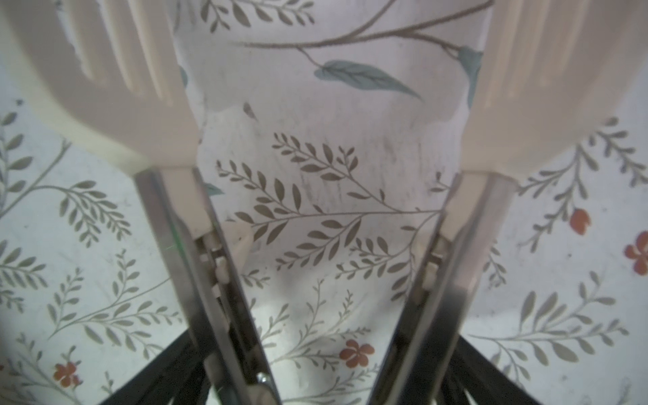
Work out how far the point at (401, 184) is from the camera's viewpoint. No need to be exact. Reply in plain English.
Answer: In this image, the depth of the point at (401, 184) is roughly 9cm.
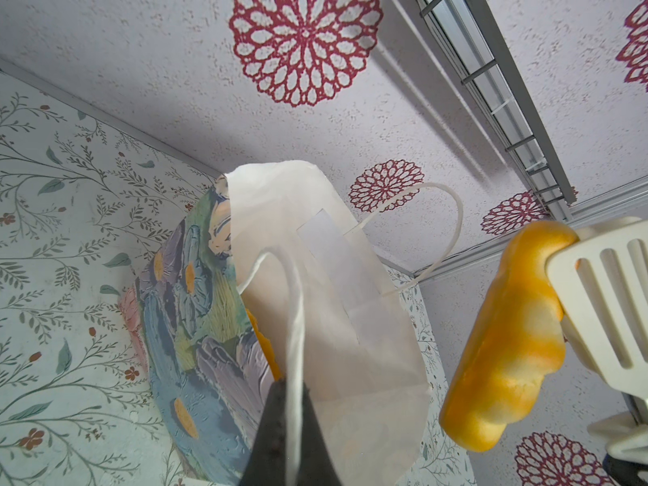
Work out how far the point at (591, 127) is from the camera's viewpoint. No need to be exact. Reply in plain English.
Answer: In this image, the depth of the point at (591, 127) is roughly 59cm.
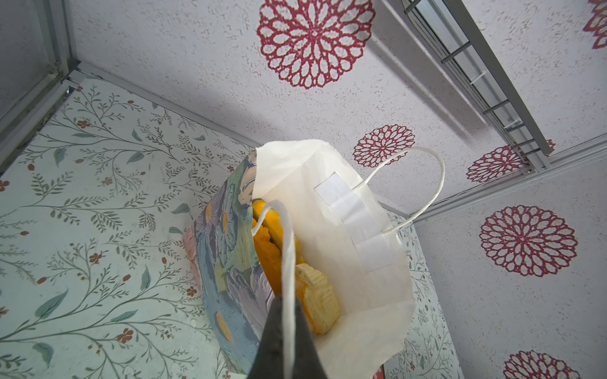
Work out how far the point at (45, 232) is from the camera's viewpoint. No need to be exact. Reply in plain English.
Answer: In this image, the depth of the point at (45, 232) is roughly 28cm.
